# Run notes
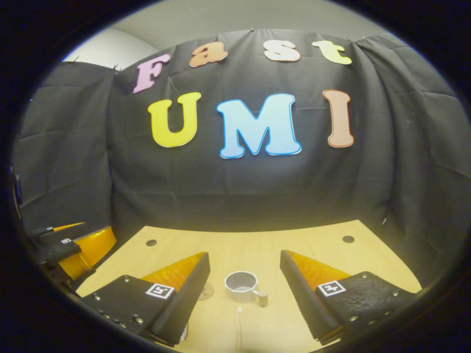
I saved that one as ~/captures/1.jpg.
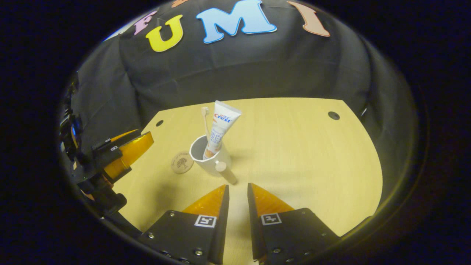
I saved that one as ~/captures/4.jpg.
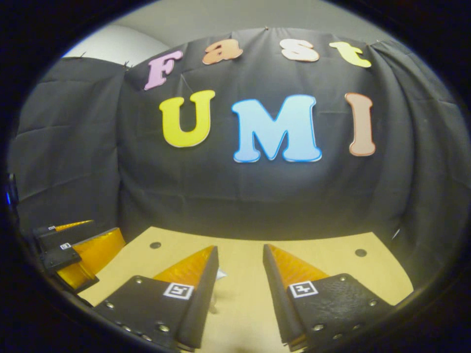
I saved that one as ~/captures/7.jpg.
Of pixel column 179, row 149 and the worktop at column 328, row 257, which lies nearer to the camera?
The worktop at column 328, row 257
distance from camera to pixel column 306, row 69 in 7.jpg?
Around 49 centimeters
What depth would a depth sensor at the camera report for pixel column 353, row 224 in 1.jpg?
Around 55 centimeters
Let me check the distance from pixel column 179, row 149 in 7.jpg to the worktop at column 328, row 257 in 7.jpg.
Around 87 centimeters
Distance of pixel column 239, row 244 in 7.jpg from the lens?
Around 67 centimeters
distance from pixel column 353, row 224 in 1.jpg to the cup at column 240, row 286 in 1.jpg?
Around 59 centimeters
